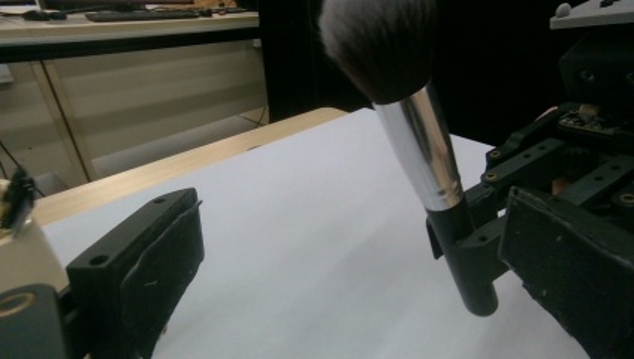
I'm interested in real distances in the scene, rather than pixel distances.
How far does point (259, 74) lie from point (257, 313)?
1.723m

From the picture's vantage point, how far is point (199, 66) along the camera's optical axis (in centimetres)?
152.1

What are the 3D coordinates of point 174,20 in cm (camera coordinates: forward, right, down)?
(130.9, -57.8, -64.6)

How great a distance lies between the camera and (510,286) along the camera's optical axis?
272mm

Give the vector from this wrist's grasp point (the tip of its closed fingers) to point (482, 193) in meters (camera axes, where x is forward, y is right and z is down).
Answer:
(0.045, 0.070, 0.001)

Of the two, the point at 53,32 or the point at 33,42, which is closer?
the point at 33,42

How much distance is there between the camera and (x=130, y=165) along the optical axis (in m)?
1.531

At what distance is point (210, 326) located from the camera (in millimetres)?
230

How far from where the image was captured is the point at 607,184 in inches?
5.32

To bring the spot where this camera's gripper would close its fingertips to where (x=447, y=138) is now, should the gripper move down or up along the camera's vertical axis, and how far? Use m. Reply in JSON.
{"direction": "up", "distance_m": 0.021}

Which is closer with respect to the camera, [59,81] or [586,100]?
[586,100]

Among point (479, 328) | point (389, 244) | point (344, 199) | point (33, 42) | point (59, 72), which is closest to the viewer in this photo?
point (479, 328)

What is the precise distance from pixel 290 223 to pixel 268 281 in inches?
3.07

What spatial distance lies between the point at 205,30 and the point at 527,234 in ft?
4.056

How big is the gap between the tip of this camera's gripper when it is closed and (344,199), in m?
0.263

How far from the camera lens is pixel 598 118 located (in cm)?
16.6

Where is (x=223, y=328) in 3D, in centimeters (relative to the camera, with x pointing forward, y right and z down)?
(23.0, -6.6, 10.7)

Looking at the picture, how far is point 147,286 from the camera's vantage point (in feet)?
0.219

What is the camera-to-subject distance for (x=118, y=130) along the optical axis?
1358 millimetres

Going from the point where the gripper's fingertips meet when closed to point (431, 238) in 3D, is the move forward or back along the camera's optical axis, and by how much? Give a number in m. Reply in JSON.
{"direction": "forward", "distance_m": 0.038}

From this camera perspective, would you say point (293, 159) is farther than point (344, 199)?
Yes

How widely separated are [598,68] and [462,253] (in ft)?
0.384

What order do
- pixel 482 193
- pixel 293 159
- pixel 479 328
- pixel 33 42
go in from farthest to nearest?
pixel 33 42 > pixel 293 159 > pixel 479 328 > pixel 482 193

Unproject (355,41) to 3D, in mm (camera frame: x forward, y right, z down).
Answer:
(93, 11, -40)

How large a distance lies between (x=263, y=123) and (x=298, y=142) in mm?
1650

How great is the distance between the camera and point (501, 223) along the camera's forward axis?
0.135m

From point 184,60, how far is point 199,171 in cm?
124.7
